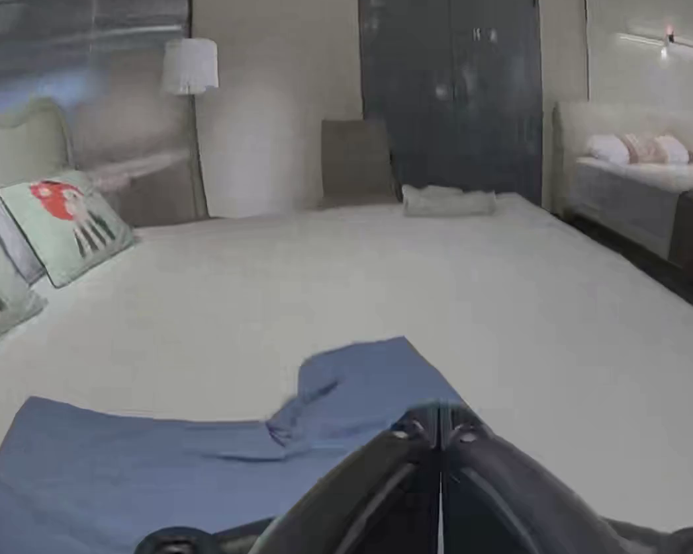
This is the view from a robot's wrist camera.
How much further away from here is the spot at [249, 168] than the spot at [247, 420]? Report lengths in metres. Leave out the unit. 2.48
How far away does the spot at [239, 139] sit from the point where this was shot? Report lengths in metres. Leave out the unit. 2.83
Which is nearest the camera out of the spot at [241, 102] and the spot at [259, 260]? spot at [259, 260]
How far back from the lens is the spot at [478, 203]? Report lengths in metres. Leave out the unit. 1.09
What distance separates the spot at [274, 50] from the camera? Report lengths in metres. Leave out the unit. 2.55
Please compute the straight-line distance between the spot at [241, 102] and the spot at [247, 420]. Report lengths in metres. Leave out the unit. 2.85
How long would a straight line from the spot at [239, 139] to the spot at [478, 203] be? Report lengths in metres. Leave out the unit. 2.32
